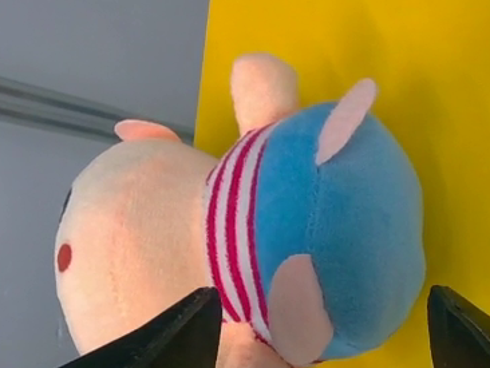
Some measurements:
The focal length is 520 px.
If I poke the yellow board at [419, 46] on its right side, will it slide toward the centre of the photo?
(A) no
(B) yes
B
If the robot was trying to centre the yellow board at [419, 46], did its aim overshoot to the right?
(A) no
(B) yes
A
